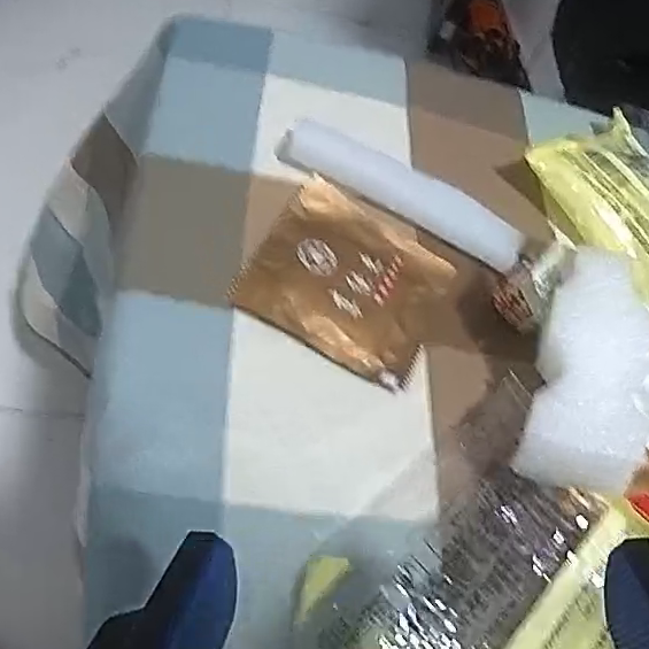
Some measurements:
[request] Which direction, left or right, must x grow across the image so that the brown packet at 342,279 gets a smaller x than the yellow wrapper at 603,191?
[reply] right
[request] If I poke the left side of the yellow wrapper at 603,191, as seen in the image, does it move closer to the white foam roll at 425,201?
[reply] no
